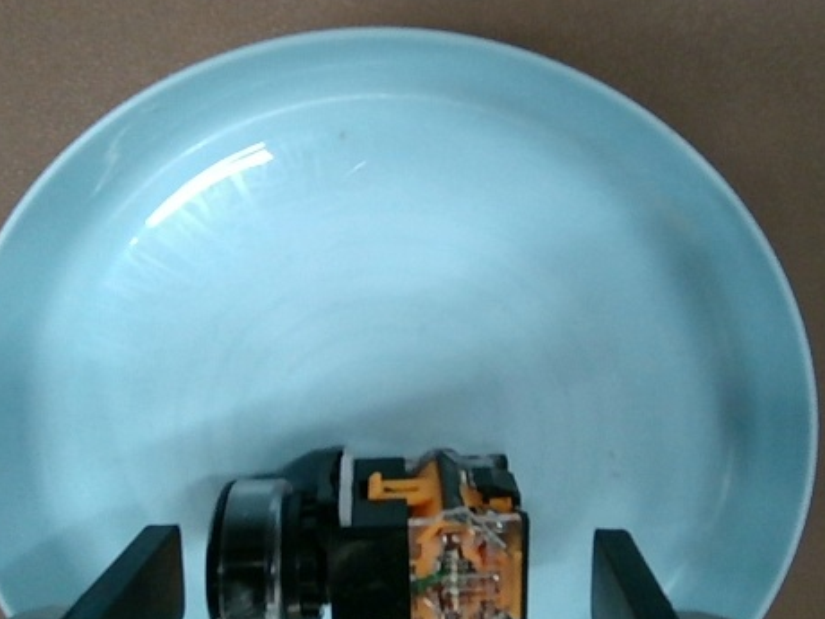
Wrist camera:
What vertical offset, in the gripper frame, lies between the orange switch and the gripper's approach axis in centimetres?
=> Up 1 cm
Figure out the distance from the fingertips to the light blue plate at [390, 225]. [centimetres]
=> 8 cm
